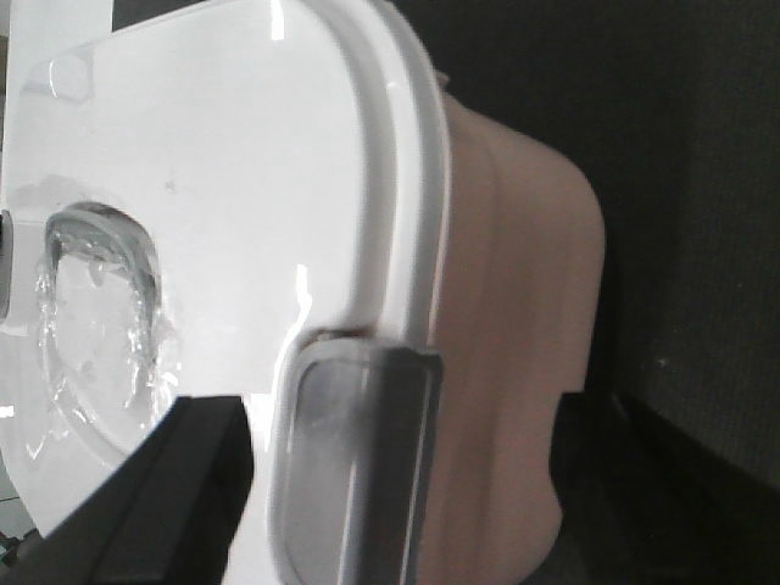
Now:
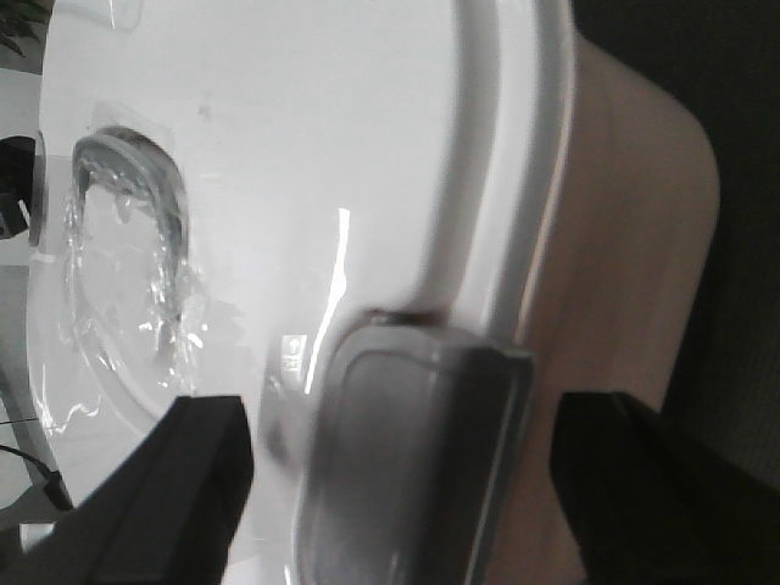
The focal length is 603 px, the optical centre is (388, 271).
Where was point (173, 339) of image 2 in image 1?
[150, 382]
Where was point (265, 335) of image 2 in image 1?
[233, 366]
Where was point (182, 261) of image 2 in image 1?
[156, 311]
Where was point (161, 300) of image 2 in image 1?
[138, 348]
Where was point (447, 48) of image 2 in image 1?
[358, 133]
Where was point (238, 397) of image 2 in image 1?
on the gripper
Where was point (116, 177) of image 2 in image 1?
[90, 245]
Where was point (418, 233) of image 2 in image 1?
[348, 268]
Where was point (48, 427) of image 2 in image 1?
[24, 487]
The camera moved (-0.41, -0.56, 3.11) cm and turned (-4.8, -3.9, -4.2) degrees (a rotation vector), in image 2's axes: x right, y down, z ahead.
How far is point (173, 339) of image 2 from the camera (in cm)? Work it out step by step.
In image 1: (150, 382)
Lens distortion: small
With the camera's turn undone = (150, 382) rotated by (4.8, 3.9, 4.2) degrees = (193, 313)
Shift in y = 313 − 339 = -26 px
Pixels from centre = 313 − 271 = 42 px
Depth = (focal length × move down − pixels from centre × move ahead) / shift = (603 × (-0.56) − 42 × 3.11) / (-26) = (-337.68 − 130.62) / (-26) = -468.3 / (-26) = 18.0 cm
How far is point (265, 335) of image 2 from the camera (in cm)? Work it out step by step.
In image 1: (233, 366)
Lens distortion: small
With the camera's turn undone = (233, 366) rotated by (4.8, 3.9, 4.2) degrees = (273, 304)
Shift in y = 304 − 335 = -31 px
Pixels from centre = 304 − 271 = 33 px
Depth = (focal length × move down − pixels from centre × move ahead) / shift = (603 × (-0.56) − 33 × 3.11) / (-31) = (-337.68 − 102.63) / (-31) = -440.31 / (-31) = 14.2 cm
